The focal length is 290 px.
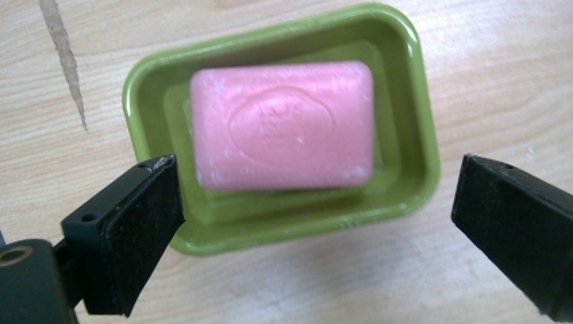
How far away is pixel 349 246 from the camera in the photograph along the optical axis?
16.8 centimetres

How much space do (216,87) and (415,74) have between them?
0.08 meters

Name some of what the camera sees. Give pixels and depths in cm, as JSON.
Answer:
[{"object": "pink soap", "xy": [283, 124], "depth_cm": 11.7}, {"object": "green dish", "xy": [406, 135], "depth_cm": 13.5}]

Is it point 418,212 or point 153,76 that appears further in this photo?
point 418,212

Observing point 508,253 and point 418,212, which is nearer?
point 508,253

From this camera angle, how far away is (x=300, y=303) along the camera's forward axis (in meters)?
0.17

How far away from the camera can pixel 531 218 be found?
66mm

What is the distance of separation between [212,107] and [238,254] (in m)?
0.09

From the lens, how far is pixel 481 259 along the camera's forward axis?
166mm

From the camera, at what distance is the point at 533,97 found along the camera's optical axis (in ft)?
0.51

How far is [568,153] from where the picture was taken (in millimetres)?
158

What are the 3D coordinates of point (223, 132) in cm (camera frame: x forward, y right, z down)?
(11.9, -2.5, -1.2)

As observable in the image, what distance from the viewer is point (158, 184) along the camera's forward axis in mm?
78

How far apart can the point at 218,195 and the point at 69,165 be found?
0.09 m

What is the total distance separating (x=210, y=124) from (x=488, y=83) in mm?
146

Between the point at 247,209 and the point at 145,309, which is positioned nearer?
the point at 247,209

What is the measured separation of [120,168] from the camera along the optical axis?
16.7 centimetres

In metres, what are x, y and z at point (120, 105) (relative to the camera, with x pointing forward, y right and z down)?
(0.164, -0.093, -0.032)
